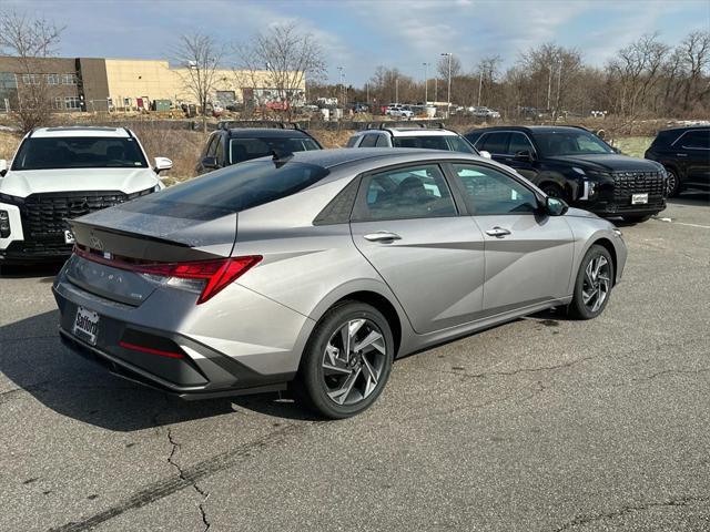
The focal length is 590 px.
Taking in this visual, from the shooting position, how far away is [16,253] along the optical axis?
21.5 feet

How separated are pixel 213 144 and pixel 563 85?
123 feet

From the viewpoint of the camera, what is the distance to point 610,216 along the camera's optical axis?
10180 millimetres

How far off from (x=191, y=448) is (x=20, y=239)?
447 centimetres

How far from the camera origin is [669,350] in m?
4.73

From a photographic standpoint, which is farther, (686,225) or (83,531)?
(686,225)

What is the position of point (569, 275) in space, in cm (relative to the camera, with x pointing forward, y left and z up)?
(513, -186, -8)

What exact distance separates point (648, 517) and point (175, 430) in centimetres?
251

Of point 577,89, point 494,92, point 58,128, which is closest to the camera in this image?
point 58,128

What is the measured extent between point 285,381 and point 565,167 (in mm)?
8324

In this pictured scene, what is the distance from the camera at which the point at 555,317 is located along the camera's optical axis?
5570 millimetres

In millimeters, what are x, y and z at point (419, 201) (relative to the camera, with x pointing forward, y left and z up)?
(4109, -451, 451)

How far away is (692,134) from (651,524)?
45.7 ft

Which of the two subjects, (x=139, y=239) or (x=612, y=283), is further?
(x=612, y=283)

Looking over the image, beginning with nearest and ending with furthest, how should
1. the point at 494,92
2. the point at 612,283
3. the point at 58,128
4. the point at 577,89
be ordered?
the point at 612,283 < the point at 58,128 < the point at 577,89 < the point at 494,92

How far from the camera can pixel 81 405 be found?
12.3 feet

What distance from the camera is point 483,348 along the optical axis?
4.81 metres

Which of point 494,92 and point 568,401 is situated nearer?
point 568,401

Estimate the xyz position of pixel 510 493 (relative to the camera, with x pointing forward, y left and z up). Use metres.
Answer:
(2.86, -0.75, -1.10)

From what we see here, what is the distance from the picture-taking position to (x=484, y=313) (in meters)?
4.41

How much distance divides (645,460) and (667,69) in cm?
6218

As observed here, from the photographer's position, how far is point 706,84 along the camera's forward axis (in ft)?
206

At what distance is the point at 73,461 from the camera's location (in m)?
3.12
